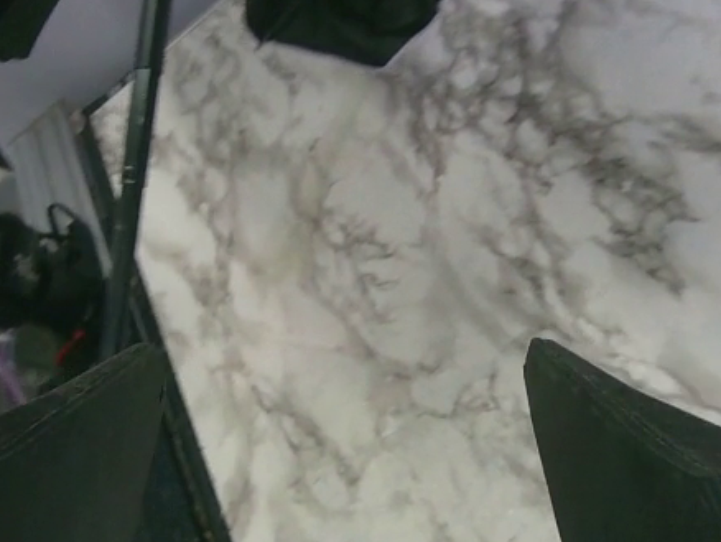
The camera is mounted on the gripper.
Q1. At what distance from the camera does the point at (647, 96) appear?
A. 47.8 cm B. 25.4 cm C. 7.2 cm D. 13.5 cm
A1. A

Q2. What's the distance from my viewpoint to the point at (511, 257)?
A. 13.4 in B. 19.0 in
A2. B

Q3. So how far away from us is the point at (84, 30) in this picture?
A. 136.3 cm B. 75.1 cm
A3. B

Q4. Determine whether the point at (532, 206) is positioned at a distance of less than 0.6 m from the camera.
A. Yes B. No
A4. A

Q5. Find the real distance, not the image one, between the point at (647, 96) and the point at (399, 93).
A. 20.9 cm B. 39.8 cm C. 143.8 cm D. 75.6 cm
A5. A

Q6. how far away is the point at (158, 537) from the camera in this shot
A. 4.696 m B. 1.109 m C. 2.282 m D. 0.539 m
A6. D

